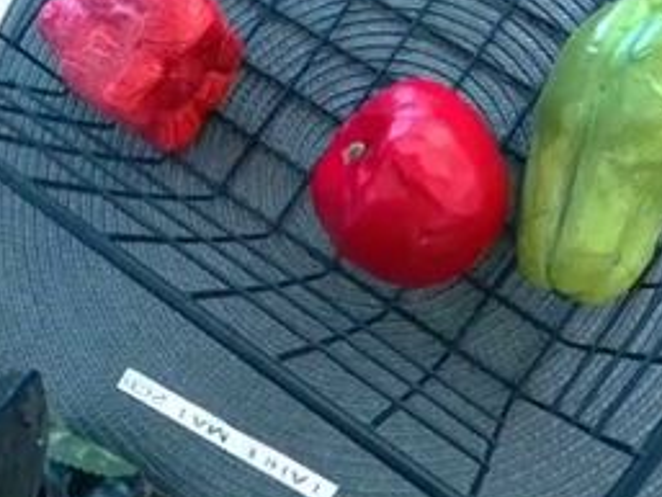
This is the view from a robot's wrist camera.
Toward the red pepper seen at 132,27, the red apple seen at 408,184 must move in the image in this vertical direction: up.
Relative to the green fruit seen at 637,104, the red pepper is on the left in the image.
The horizontal direction the red pepper must move in the image to reach the red apple is right.
In this shot, the vertical image direction of the green fruit seen at 637,104 with respect to the red apple is up.
